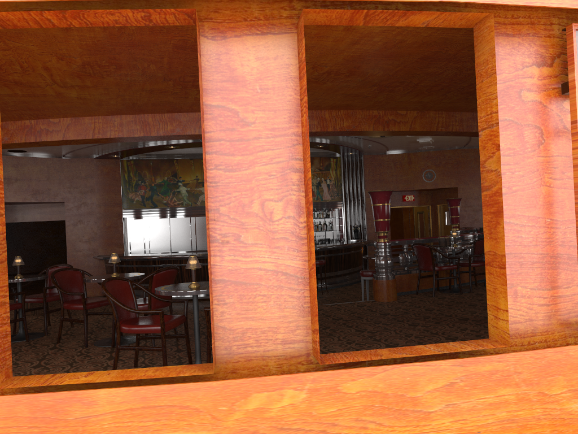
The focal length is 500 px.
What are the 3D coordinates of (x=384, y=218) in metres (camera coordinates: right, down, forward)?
(1.39, -0.07, 7.34)

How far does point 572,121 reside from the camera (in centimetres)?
232

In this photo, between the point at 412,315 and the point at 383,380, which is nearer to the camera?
the point at 383,380

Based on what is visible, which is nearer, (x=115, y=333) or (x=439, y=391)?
(x=439, y=391)

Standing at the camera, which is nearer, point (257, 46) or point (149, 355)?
point (257, 46)

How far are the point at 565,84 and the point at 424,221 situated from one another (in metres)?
14.2

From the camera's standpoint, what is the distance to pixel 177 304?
35.4 feet

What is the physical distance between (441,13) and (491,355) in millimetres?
1455

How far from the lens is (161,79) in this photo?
352 cm

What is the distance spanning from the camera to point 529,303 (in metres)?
2.36

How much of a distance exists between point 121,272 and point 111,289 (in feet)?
27.8

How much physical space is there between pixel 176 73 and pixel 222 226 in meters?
1.70

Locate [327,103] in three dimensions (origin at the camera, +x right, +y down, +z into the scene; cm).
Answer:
(34, -107, 447)

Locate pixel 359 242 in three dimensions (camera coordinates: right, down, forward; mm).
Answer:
(1860, 477, 13141)

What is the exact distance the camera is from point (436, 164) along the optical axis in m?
14.7

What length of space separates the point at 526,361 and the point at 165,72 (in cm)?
274

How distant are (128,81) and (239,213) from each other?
75.3 inches

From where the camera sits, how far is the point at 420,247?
7609 millimetres

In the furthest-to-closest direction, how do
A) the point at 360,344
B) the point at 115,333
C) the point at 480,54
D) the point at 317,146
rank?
the point at 317,146 > the point at 115,333 > the point at 360,344 > the point at 480,54

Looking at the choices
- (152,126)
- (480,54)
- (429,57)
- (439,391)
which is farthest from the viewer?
(152,126)

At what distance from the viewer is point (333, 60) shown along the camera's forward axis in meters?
3.29

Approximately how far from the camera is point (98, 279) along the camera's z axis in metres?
5.19

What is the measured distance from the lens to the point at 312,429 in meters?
1.96
